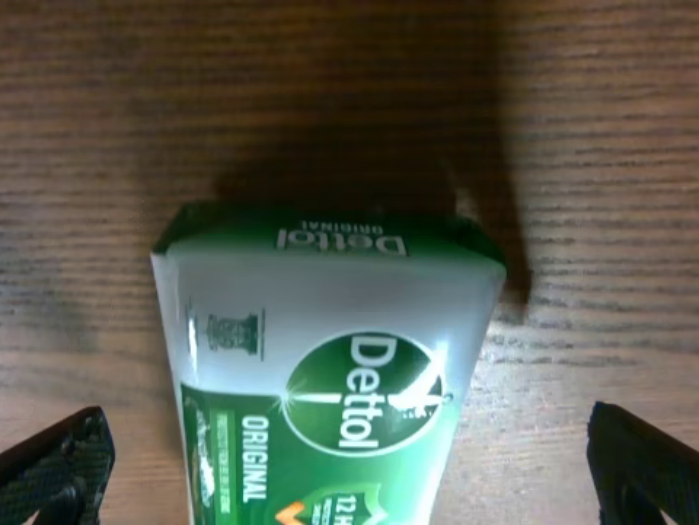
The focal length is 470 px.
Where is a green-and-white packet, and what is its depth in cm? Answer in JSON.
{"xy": [328, 308], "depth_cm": 7.3}
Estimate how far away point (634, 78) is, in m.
0.086
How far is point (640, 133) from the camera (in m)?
0.091
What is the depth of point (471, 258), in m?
0.075
